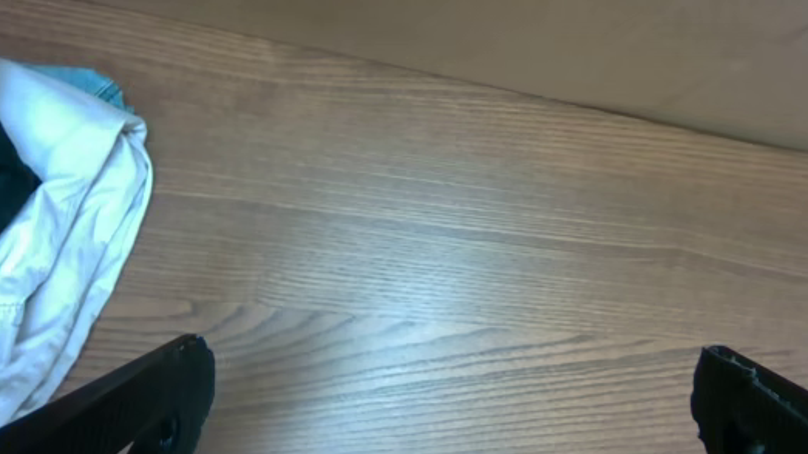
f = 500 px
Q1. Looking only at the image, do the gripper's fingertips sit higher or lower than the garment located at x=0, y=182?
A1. lower

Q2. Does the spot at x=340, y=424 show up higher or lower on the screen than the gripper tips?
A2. lower

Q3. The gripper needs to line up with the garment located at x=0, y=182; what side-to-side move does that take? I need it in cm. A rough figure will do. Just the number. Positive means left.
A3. 29

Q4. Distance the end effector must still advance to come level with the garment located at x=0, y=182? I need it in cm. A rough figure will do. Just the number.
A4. 21

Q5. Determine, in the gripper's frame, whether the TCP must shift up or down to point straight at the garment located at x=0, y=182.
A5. down

